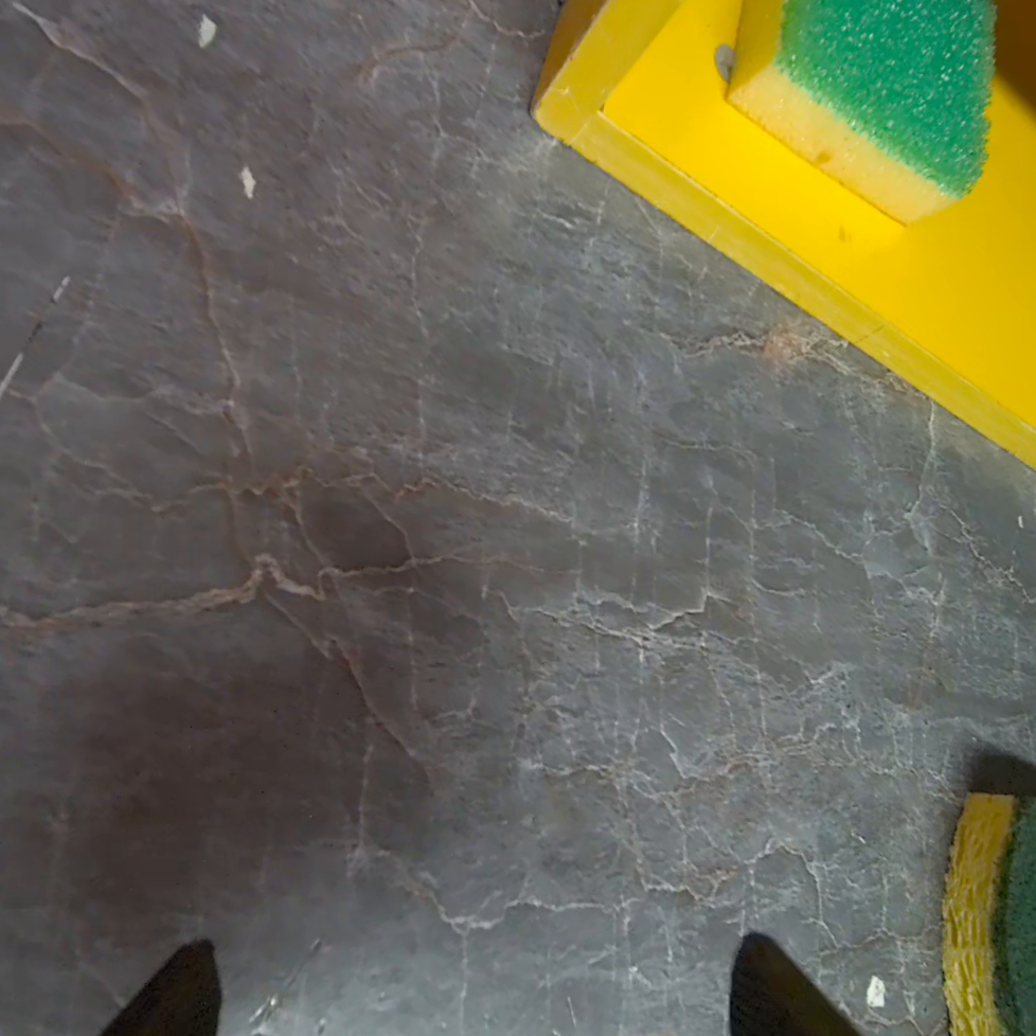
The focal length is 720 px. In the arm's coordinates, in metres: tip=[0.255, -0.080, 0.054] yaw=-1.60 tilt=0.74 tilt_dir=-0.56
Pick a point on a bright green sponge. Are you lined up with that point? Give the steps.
Bright green sponge: at (885, 63)
Spot straight below the gripper: (374, 889)
Gap right in the image ≈ 0.116 m
Gap up in the image ≈ 0.178 m
Image right, in the arm's axes = (cos(yaw), sin(yaw)) = (cos(-1.60), sin(-1.60)) = (-0.029, -1.000)
Image up, in the arm's axes = (-sin(yaw), cos(yaw)) = (1.000, -0.029)
Move = gap right · image right + gap up · image up = 0.116 · (-0.029, -1.000) + 0.178 · (1.000, -0.029) = (0.175, -0.121) m
Goal = tip + move = (0.255, -0.080) + (0.175, -0.121) = (0.430, -0.201) m
Distance to move = √(0.175² + (-0.121)²) = 0.213 m
Lined up (within 0.02 m)? 0.213 ≥ 0.02, so no
